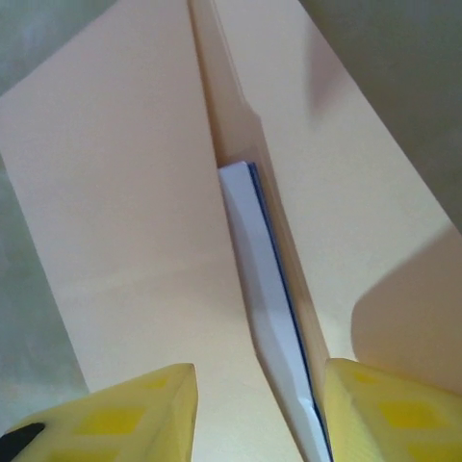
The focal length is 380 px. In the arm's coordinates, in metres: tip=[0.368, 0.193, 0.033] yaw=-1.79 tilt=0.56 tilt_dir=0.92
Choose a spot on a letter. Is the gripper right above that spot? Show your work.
Letter: at (266, 289)
Going straight down, the gripper lands at: (292, 344)
Error right in the picture ≈ -0.008 m
Error up in the picture ≈ 0.016 m
Picture right, in the arm's axes = (cos(yaw), sin(yaw)) = (cos(-1.79), sin(-1.79)) = (-0.217, -0.976)
Picture up, in the arm's axes = (-sin(yaw), cos(yaw)) = (0.976, -0.217)
Move = error right × picture right + error up × picture up = -0.008 × (-0.217, -0.976) + 0.016 × (0.976, -0.217) = (0.017, 0.004) m
Target = tip + move = (0.368, 0.193) + (0.017, 0.004) = (0.385, 0.197) m
Distance to move = √(0.017² + 0.004²) = 0.017 m
Lined up (within 0.02 m)? 0.017 < 0.02, so yes
